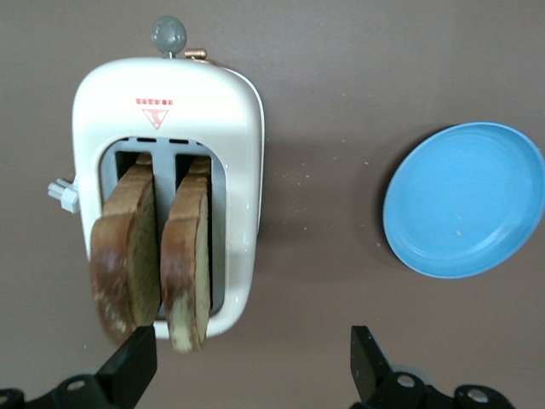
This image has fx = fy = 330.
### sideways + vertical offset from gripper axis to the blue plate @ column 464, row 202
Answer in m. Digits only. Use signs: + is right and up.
0.246, 0.048

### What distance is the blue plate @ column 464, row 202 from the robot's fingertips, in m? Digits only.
0.354

